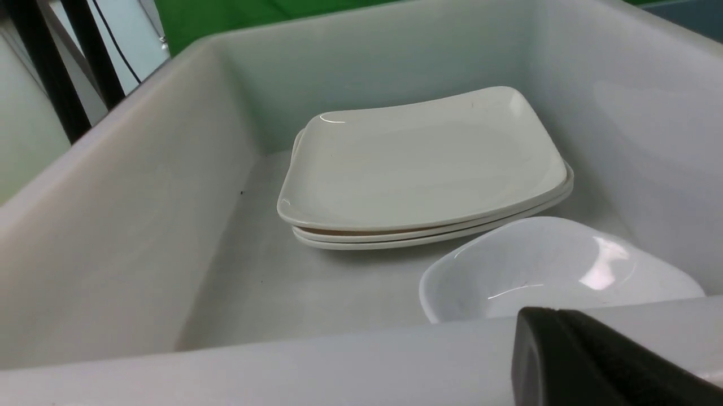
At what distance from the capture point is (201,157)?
46.1 centimetres

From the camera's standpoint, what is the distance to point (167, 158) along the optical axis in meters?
0.40

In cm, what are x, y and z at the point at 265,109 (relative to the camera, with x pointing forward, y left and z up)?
(59.2, 11.4, 11.6)

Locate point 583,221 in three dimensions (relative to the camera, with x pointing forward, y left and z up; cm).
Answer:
(40.3, -17.3, -0.9)

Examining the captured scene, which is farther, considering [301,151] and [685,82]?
[301,151]

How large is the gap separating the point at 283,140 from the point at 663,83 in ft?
1.33

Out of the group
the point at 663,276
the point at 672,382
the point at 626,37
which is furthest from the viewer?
the point at 626,37

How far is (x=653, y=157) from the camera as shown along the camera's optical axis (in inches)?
13.47

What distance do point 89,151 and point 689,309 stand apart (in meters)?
0.32

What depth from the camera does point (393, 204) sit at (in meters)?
0.43

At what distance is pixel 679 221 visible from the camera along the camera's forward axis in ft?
1.05

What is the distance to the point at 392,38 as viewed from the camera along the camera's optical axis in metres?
0.55

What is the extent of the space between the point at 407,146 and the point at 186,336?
27.0 cm

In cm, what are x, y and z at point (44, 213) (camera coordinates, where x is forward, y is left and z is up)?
(26.9, 16.8, -0.2)

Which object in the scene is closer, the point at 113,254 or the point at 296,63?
the point at 113,254

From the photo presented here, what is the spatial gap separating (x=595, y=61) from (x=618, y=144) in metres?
0.08

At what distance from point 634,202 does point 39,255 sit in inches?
14.96

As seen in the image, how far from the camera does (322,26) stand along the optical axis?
1.788 feet

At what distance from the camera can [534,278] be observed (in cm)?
31.4

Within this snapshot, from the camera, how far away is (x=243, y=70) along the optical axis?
22.39 inches

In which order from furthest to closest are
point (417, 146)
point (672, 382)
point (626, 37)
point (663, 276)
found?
1. point (417, 146)
2. point (626, 37)
3. point (663, 276)
4. point (672, 382)

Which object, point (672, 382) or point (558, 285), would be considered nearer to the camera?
point (672, 382)

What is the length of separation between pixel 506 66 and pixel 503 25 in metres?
0.04
